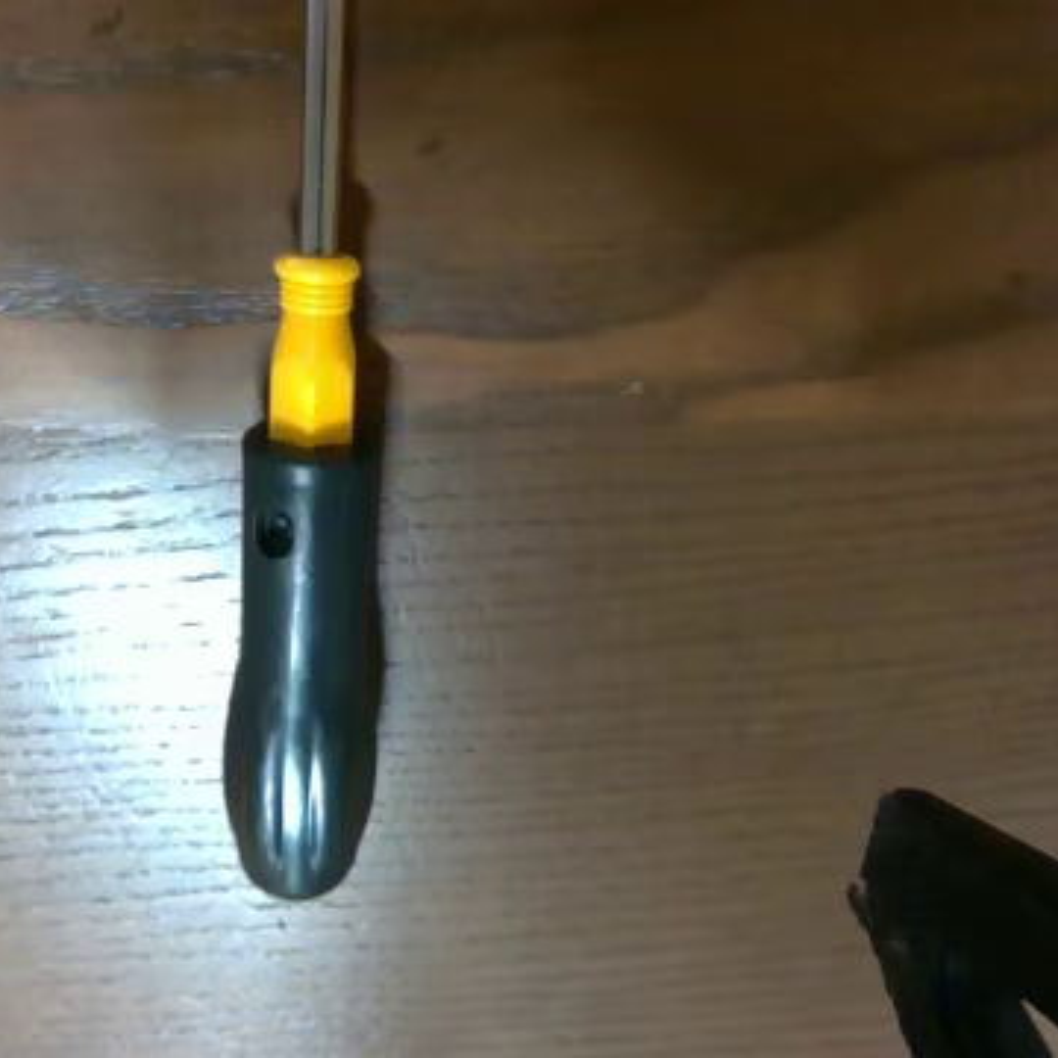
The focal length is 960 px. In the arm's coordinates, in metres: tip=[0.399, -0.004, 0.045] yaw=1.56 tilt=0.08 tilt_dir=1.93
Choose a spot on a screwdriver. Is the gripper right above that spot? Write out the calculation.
Screwdriver: pixel (307, 689)
Going straight down, the gripper lands at: (378, 648)
Offset right in the picture ≈ -0.010 m
Offset up in the picture ≈ -0.003 m
Picture right, in the arm's axes = (cos(yaw), sin(yaw)) = (cos(1.56), sin(1.56)) = (0.011, 1.000)
Picture up, in the arm's axes = (-sin(yaw), cos(yaw)) = (-1.000, 0.011)
Move = offset right · picture right + offset up · picture up = -0.010 · (0.011, 1.000) + (-0.003) · (-1.000, 0.011) = (0.003, -0.010) m
New position = tip + move = (0.399, -0.004) + (0.003, -0.010) = (0.402, -0.014) m
Distance to move = √(0.003² + (-0.010)²) = 0.010 m
Lined up (within 0.02 m)? 0.010 < 0.02, so yes
